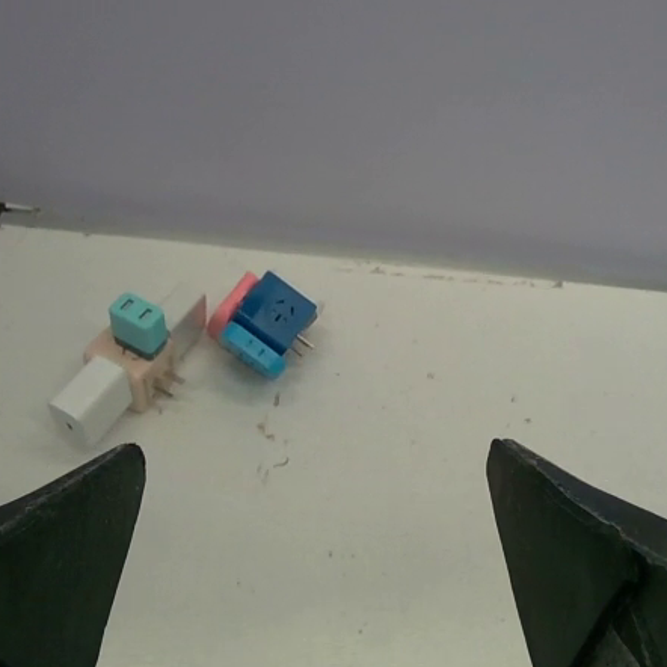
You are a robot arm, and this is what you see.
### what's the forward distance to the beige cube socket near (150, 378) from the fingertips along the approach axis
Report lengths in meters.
0.242 m

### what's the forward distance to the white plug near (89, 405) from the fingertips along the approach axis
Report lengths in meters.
0.193 m

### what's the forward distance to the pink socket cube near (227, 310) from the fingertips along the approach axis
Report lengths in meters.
0.317 m

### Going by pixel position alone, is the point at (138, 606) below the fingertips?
yep

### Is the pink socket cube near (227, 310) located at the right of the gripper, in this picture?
nope

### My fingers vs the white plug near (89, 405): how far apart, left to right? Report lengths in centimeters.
left 19.1 cm

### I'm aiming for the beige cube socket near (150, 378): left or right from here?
left

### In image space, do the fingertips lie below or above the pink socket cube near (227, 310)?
below

